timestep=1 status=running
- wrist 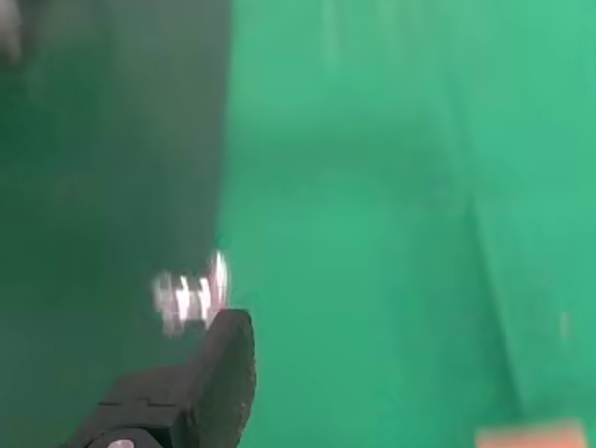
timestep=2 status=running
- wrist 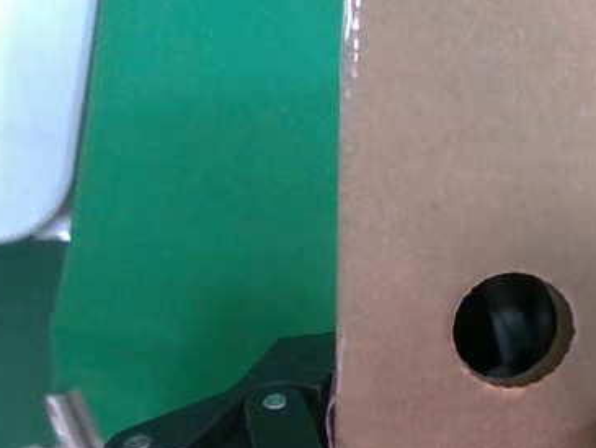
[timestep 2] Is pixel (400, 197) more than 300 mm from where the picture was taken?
No
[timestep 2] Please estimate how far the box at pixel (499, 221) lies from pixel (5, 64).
Estimated: 312 mm.
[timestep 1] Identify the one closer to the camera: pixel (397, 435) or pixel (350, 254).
Looks like pixel (397, 435).
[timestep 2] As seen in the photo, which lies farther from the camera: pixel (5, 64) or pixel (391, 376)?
My answer is pixel (5, 64).
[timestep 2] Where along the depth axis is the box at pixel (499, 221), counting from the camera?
About 115 mm.
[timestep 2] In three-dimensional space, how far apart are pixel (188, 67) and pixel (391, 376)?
I get 258 mm.
